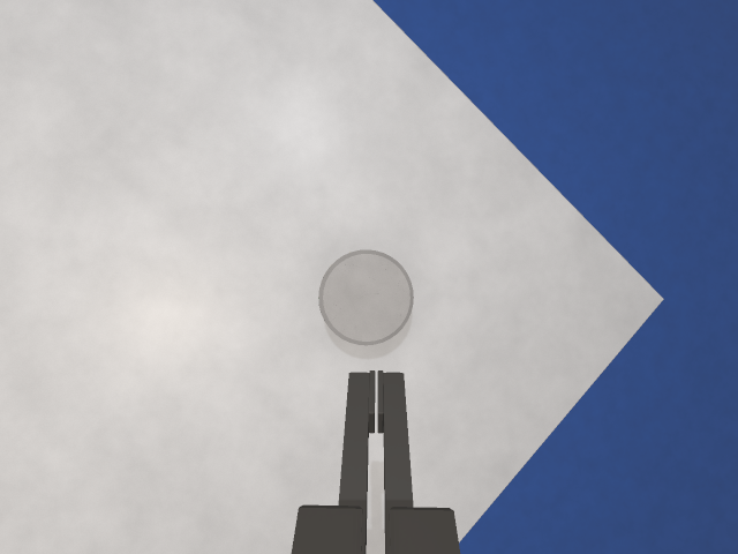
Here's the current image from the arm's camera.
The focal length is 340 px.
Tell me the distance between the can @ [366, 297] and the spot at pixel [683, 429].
151.4 centimetres
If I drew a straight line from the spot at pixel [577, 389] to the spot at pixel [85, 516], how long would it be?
48.1 centimetres
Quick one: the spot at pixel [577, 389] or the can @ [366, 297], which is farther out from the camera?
the spot at pixel [577, 389]
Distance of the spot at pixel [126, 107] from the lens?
31.5 centimetres
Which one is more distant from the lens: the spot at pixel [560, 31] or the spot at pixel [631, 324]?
the spot at pixel [560, 31]
